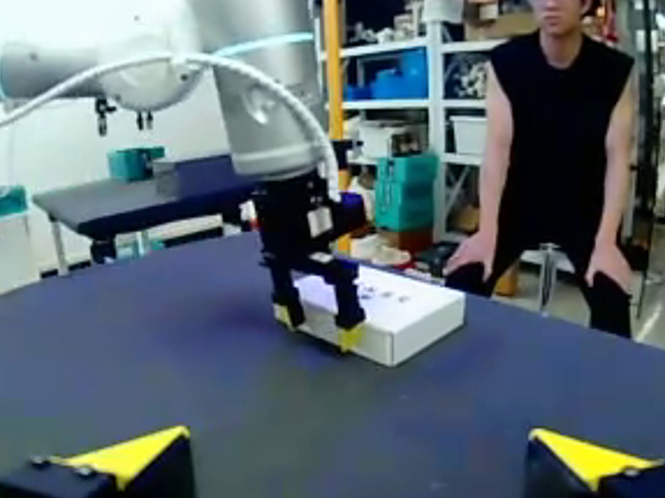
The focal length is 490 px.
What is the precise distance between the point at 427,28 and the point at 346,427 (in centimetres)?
298.5

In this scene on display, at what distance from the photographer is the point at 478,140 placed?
9.327 feet

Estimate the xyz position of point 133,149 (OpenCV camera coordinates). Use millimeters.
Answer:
(-1036, -514, 2336)

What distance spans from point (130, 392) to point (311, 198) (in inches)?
11.20

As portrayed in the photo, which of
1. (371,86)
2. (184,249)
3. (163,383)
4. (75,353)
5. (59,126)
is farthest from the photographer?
(371,86)

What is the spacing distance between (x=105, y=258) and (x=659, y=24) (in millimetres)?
2865

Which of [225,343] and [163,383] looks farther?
[225,343]

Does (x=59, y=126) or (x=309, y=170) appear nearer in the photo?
(x=309, y=170)

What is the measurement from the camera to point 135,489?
10.2 centimetres

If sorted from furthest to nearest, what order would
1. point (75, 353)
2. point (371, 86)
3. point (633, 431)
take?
point (371, 86) > point (75, 353) > point (633, 431)

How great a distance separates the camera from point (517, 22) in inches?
94.98

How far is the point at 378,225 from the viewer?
3.152 meters

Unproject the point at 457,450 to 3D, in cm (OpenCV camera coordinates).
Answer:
(10.3, 16.8, 37.1)

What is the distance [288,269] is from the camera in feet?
1.729

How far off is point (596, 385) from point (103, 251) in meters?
1.468

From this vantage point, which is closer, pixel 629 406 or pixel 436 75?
pixel 629 406

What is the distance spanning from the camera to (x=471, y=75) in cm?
276.0

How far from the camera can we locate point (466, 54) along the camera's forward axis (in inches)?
108.98

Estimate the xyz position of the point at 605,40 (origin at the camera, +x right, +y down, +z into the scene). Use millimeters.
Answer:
(1412, -1093, 2070)

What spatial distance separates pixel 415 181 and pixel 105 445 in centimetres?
277.9

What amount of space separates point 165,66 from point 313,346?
1.166 ft

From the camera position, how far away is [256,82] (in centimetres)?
39.6

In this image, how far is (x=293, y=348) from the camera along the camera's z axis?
567mm
